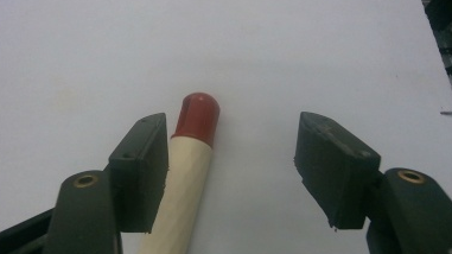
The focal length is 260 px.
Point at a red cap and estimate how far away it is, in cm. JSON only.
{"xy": [198, 118], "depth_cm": 14.0}
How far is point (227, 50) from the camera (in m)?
0.188
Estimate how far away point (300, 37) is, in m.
0.189
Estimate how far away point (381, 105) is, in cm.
15.8
